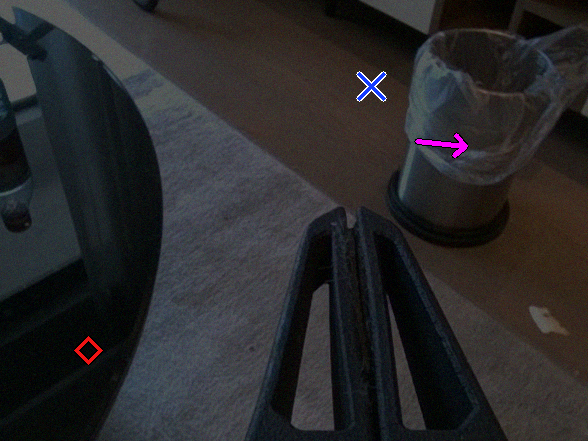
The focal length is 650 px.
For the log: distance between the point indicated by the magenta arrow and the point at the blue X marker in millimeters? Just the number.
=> 574
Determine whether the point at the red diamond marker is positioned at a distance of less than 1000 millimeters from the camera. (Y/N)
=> Y.
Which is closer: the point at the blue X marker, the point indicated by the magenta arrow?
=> point indicated by the magenta arrow
